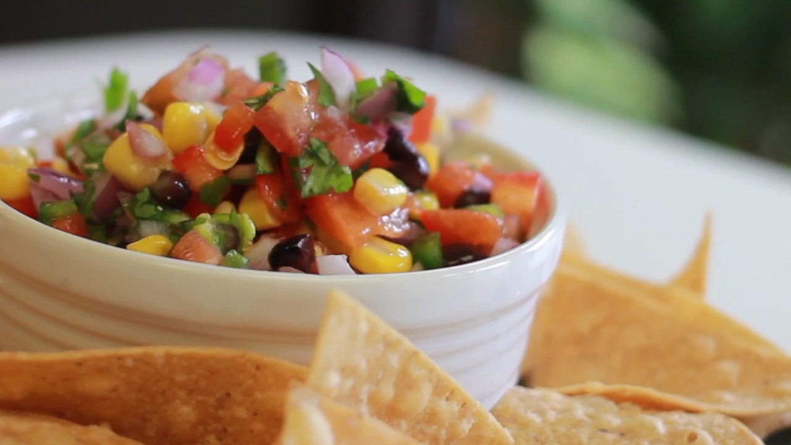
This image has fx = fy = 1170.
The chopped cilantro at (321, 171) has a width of 0.9 centimetres.
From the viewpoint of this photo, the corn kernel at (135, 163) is 20.6 centimetres away.
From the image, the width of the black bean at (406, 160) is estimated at 0.6 centimetres.
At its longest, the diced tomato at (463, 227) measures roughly 1.5 centimetres.
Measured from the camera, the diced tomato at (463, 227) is 21.4 centimetres away.
